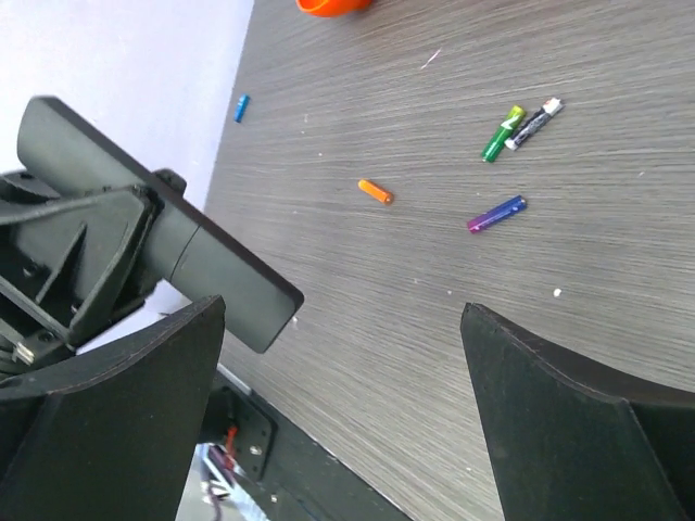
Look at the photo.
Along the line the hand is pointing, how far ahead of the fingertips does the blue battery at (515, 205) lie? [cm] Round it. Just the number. 13
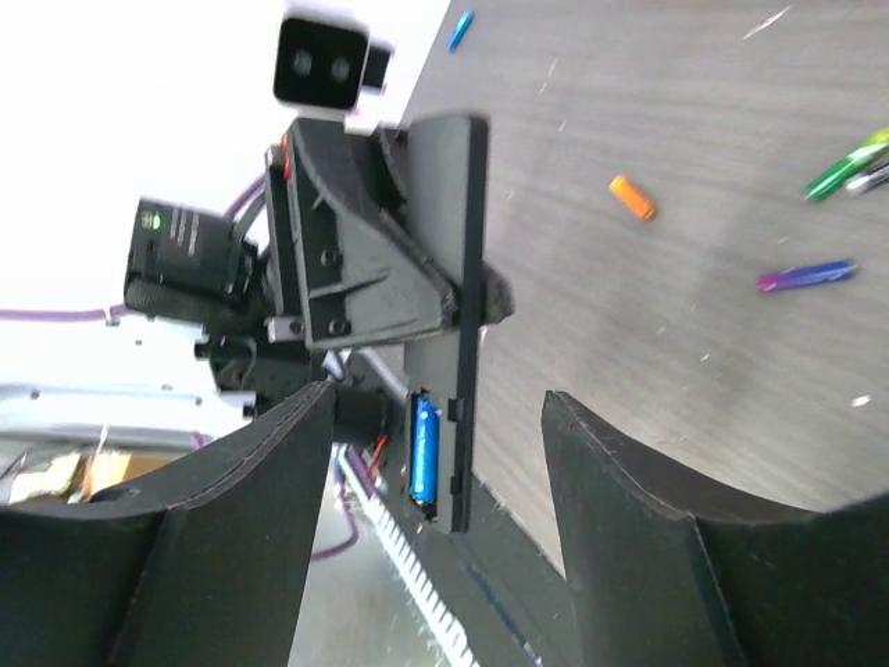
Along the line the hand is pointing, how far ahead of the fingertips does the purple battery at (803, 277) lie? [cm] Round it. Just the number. 12
